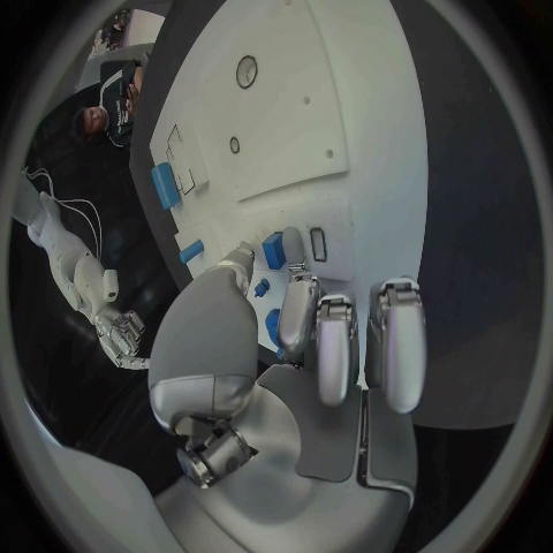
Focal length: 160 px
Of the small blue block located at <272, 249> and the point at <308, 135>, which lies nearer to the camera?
The point at <308, 135> is nearer.
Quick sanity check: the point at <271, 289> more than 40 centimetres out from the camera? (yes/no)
No.
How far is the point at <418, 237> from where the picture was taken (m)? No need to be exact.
Roughly 0.08 metres from the viewpoint.
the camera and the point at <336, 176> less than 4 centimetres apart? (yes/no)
No.
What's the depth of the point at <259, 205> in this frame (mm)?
Somewhere near 143 millimetres.
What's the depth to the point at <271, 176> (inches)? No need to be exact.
It's roughly 4 inches from the lens.
